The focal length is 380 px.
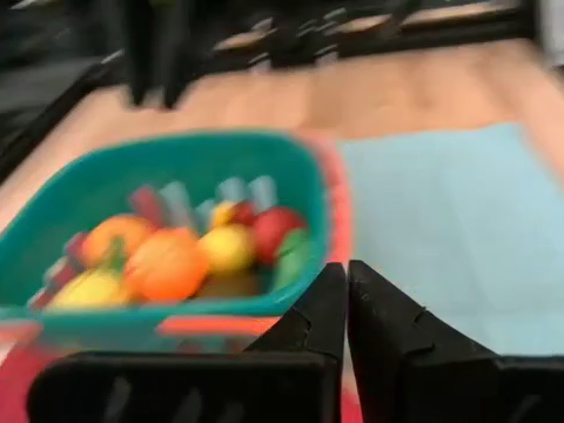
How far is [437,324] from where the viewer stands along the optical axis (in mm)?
66

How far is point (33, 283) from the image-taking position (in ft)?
0.91

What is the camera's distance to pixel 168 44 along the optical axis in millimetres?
224

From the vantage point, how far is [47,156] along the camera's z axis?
1.783 ft

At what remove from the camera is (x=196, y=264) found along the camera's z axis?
268mm

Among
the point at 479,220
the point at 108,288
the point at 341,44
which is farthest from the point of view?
the point at 341,44

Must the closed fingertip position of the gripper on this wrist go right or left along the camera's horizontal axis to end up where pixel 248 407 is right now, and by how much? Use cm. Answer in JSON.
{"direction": "left", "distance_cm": 2.2}

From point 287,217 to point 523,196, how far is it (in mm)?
217

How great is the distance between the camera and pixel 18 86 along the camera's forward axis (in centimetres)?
347.4

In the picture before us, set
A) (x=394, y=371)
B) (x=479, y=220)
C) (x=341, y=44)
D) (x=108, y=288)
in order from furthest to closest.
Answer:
1. (x=341, y=44)
2. (x=479, y=220)
3. (x=108, y=288)
4. (x=394, y=371)

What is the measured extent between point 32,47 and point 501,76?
3986 millimetres

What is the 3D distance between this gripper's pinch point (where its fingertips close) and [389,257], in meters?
0.21

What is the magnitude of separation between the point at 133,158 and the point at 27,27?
390.4 centimetres

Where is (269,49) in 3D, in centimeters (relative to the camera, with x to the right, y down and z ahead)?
(-2.0, -27.3, 64.8)

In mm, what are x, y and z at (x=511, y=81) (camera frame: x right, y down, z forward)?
(309, -175, 488)

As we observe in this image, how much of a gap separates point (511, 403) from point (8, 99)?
4.08m

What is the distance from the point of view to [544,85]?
46.7 cm

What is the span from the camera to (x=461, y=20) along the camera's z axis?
615 millimetres

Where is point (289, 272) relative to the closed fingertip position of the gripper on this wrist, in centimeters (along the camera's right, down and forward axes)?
(-1.3, 2.3, 16.3)

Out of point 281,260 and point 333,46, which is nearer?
point 281,260

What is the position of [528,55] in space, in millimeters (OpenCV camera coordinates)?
(364, -231, 534)

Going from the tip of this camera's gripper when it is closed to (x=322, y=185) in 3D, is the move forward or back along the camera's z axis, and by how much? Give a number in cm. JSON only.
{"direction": "forward", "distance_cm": 14.2}

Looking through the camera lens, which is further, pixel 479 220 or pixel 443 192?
pixel 443 192

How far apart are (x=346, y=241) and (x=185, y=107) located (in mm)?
445

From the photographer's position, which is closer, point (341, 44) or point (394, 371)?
point (394, 371)

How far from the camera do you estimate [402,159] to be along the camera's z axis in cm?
39.9

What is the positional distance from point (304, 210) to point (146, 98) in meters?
0.14
